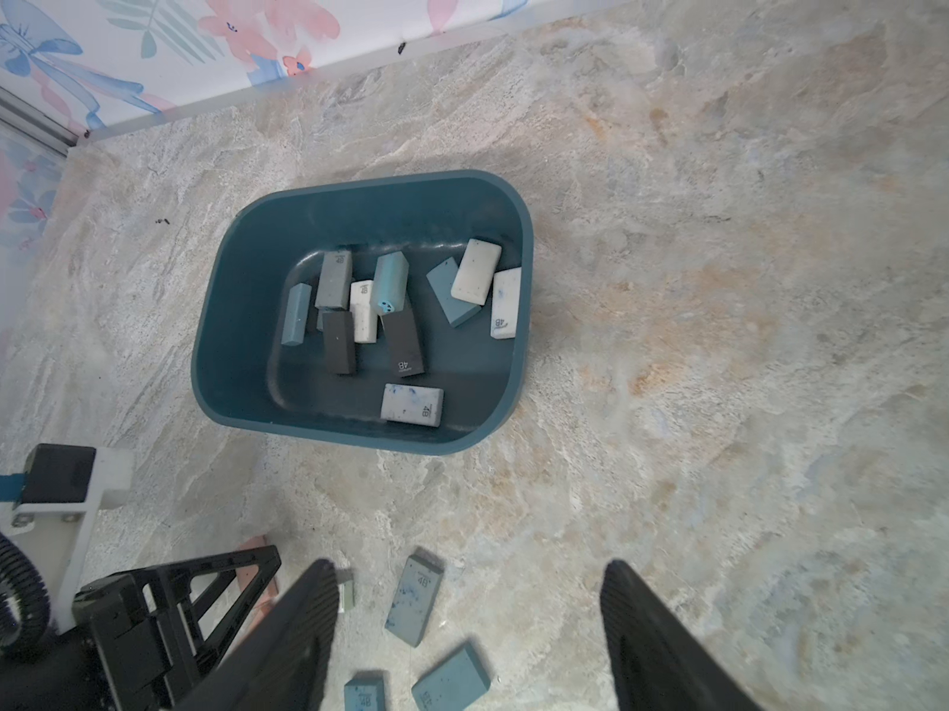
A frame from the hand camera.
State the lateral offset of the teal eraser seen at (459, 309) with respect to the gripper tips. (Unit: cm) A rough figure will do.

It's 1 cm left.

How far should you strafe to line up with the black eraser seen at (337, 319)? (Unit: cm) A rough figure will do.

Should be 10 cm left.

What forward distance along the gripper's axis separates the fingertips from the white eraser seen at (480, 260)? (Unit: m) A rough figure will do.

0.22 m more.

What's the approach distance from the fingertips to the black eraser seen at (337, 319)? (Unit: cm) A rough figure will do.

About 22 cm along the axis.

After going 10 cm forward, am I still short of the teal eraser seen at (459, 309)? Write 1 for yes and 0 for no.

1

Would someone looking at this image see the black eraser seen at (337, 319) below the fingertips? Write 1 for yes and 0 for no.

0.

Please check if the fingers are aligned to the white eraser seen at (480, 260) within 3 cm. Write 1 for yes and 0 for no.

1

